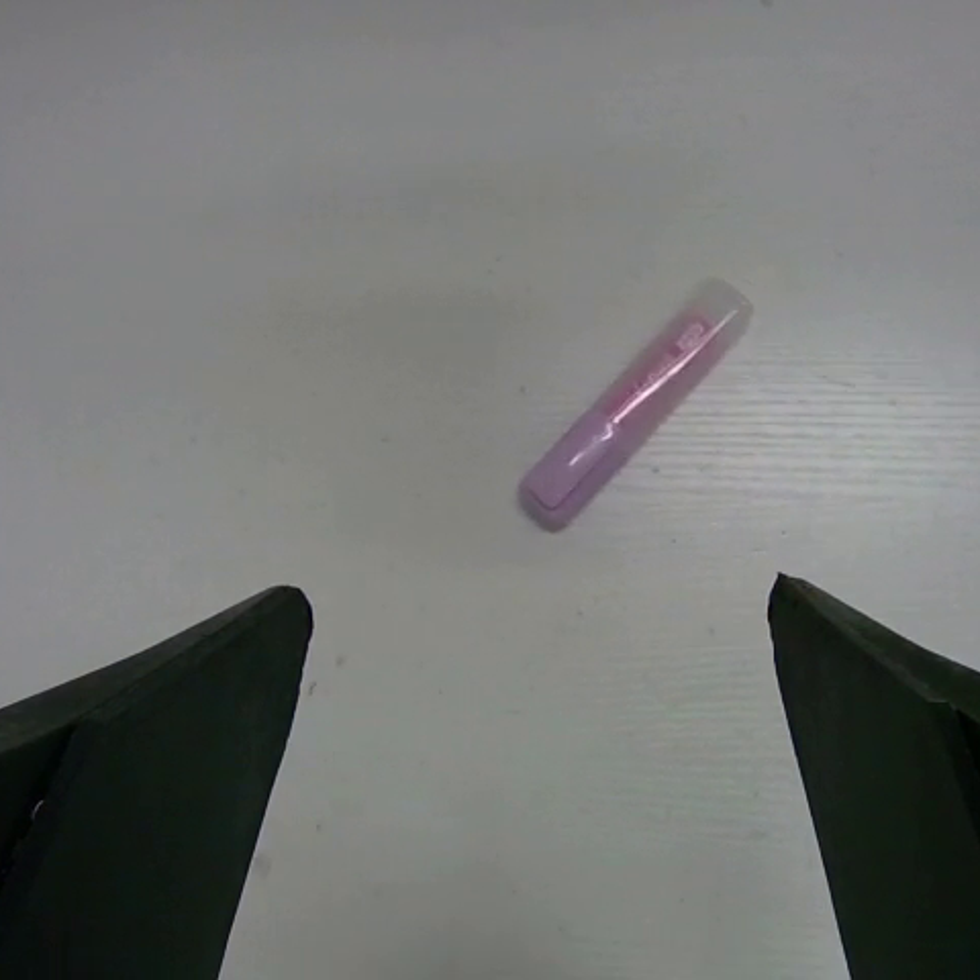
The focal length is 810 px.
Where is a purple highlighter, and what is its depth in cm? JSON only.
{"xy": [640, 399], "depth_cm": 31.1}
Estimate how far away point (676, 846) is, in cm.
29.4
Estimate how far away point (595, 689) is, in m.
0.306
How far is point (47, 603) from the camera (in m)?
0.333
